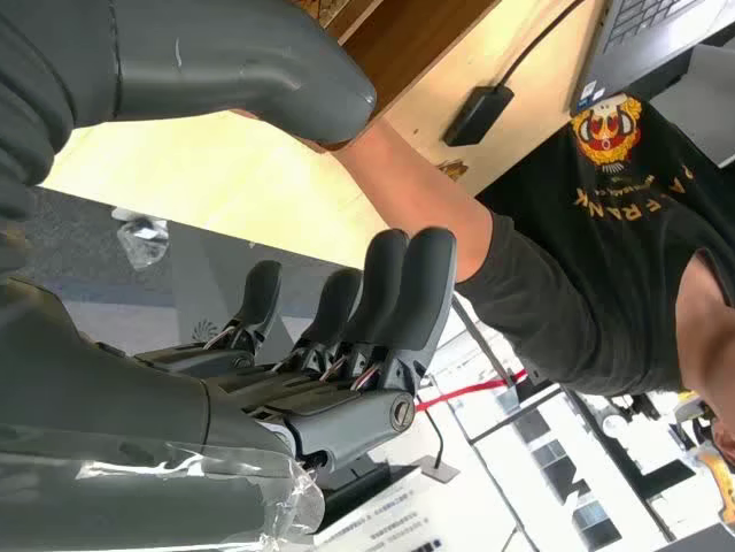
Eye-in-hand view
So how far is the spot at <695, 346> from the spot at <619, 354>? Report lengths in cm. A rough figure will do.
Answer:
Roughly 9 centimetres
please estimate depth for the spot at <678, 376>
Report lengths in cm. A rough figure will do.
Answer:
Roughly 54 centimetres
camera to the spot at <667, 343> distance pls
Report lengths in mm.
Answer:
Roughly 530 millimetres
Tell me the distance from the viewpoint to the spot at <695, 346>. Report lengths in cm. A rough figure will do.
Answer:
Roughly 53 centimetres
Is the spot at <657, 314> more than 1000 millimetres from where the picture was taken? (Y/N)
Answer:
N
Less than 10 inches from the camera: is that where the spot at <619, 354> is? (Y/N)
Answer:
N
